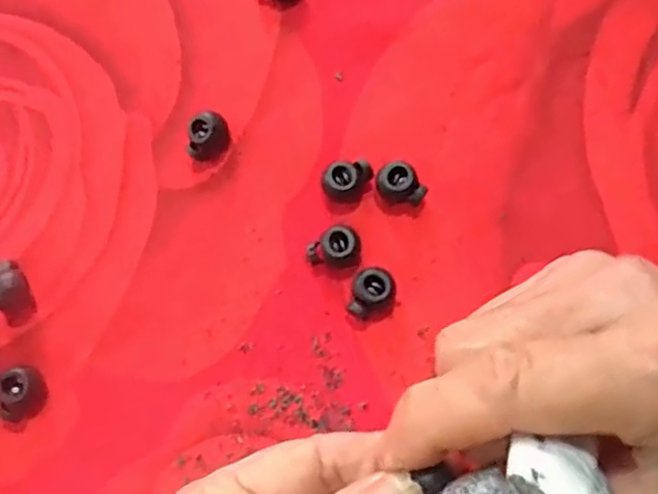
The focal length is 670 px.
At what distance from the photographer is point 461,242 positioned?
25.2 cm

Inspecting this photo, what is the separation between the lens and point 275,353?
248 millimetres

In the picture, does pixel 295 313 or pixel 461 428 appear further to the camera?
pixel 295 313

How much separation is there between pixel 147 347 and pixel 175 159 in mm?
75

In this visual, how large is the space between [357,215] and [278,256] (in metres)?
0.034

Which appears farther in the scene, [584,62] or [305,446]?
[584,62]

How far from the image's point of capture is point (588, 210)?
0.253 meters

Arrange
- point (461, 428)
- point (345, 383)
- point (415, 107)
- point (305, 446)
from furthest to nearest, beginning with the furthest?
point (415, 107)
point (345, 383)
point (305, 446)
point (461, 428)

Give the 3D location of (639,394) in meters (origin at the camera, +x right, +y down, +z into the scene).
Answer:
(0.066, 0.032, 0.143)

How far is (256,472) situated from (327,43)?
0.556 feet

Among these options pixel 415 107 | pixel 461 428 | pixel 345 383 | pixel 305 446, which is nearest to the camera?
pixel 461 428

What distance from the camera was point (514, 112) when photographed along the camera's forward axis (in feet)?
0.864

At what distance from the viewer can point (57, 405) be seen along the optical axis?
24.4 centimetres

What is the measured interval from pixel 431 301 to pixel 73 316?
134 millimetres

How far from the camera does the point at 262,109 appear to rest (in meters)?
0.268

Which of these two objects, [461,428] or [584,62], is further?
[584,62]

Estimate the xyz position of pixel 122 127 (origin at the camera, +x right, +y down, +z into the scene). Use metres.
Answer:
(-0.084, -0.049, 0.273)

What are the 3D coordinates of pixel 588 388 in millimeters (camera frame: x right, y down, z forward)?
(56, 31, 146)

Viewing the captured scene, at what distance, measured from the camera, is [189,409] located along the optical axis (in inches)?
9.59

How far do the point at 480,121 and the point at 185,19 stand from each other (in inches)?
5.09

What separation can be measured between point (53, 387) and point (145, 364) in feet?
0.113

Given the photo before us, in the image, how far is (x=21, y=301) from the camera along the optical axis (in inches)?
9.96

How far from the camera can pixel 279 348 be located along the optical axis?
249mm
